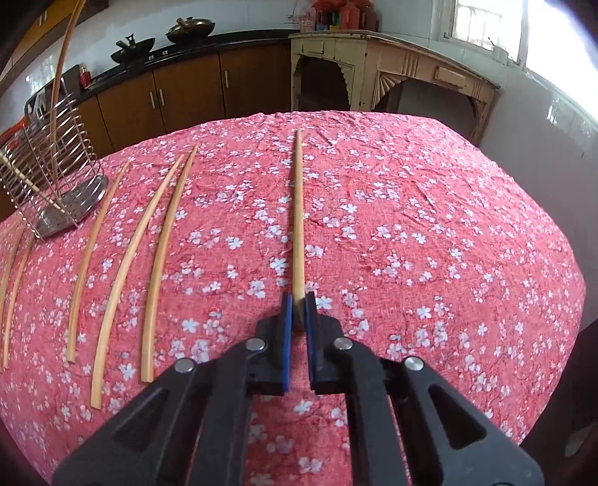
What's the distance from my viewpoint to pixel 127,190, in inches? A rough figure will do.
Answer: Estimated at 8in.
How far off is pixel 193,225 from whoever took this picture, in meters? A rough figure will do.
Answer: Estimated at 0.17m.
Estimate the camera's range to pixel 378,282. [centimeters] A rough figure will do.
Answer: Approximately 14cm.
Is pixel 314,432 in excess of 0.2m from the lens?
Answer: No
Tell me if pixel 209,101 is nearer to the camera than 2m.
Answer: Yes
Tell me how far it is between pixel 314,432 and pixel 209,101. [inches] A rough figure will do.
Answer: 56in or so.
